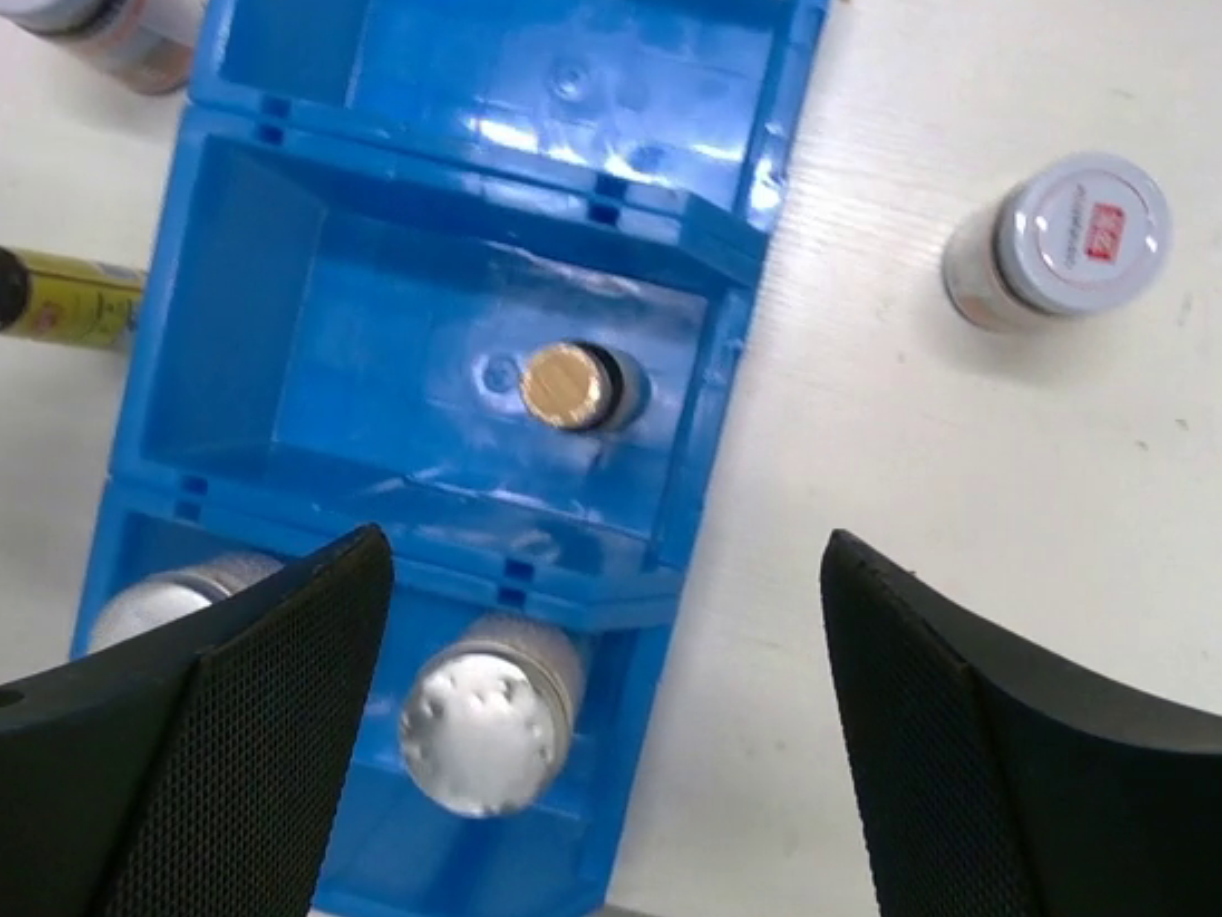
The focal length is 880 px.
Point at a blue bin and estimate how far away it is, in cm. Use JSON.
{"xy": [583, 50], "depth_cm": 43.7}
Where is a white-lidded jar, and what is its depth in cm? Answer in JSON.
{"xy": [1073, 244], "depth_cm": 33.8}
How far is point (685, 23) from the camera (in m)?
0.433
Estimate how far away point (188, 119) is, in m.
0.338
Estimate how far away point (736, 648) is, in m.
0.449
